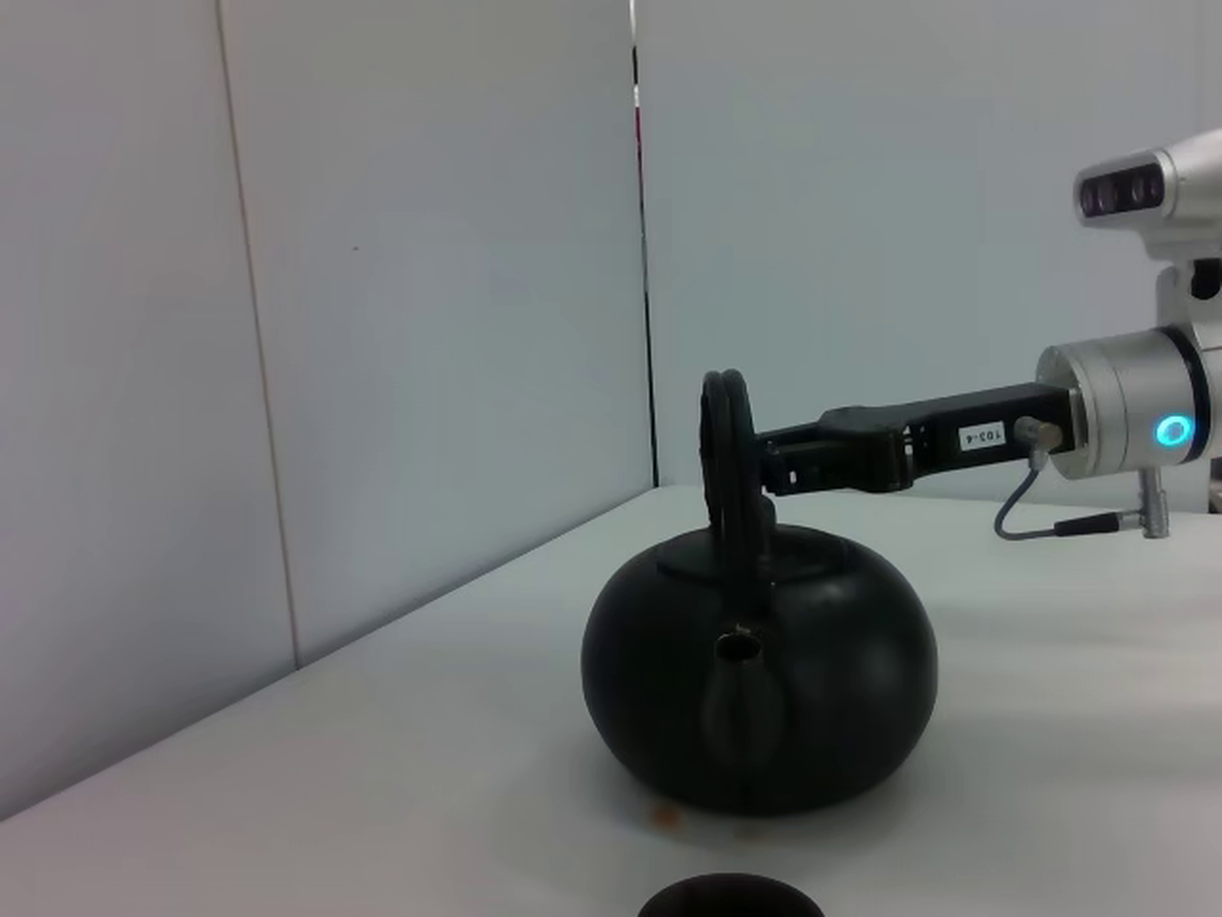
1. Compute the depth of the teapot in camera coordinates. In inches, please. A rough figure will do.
around 16 inches
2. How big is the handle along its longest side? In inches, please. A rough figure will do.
around 3 inches
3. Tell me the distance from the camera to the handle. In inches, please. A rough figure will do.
around 16 inches
